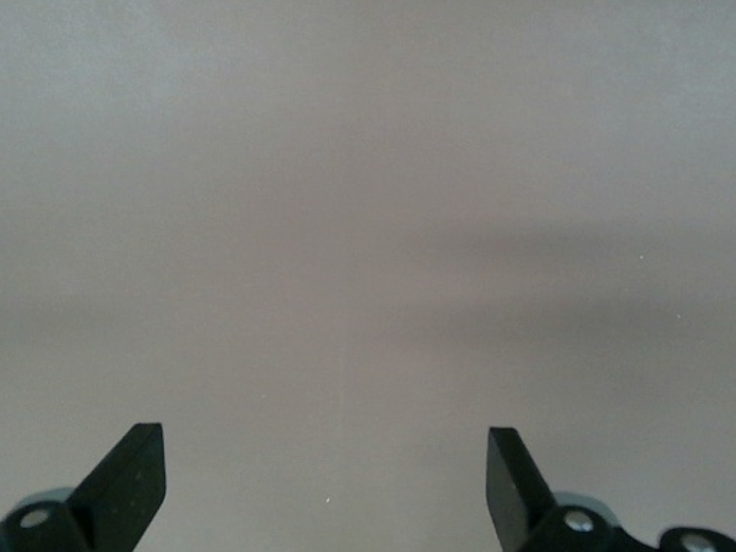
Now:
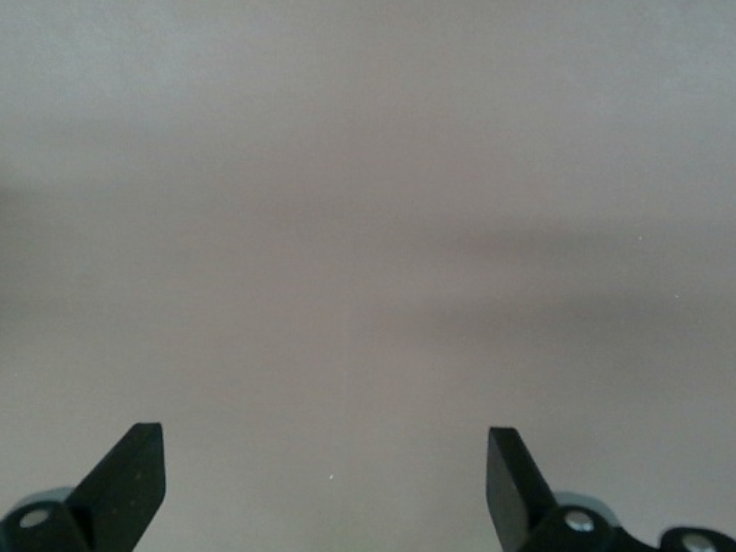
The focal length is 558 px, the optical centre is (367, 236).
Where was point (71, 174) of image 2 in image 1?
[63, 194]
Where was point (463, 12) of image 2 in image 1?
[461, 29]
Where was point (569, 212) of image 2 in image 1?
[570, 231]
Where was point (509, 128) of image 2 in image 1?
[508, 147]
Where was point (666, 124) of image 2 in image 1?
[667, 142]
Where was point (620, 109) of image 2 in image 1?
[621, 127]
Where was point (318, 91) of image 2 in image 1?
[314, 109]
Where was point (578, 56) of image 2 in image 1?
[578, 74]
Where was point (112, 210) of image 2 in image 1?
[105, 230]
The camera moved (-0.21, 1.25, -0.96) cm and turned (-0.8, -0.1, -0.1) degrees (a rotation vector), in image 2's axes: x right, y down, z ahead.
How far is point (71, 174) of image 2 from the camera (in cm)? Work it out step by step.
Match in image 1: (63, 194)
Lens distortion: small
With the camera's turn undone = (63, 194) rotated by (0.8, 0.1, 0.1) degrees = (64, 186)
Disparity in y = 186 - 174 = 12 px
Pixels from centre = 186 - 236 = -50 px
Depth = (focal length * move down - pixels from centre * move ahead) / disparity = (558 * 1.25 - (-50) * (-0.96)) / 12 = (697.5 - 48) / 12 = 649.5 / 12 = 54.1 cm
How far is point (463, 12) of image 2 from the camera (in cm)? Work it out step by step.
Match in image 1: (461, 29)
Lens distortion: small
With the camera's turn undone = (461, 29) rotated by (0.8, 0.1, 0.1) degrees = (463, 20)
Disparity in y = 20 - 12 = 8 px, too small to triangulate
Depth by eye ~ 52.2 cm
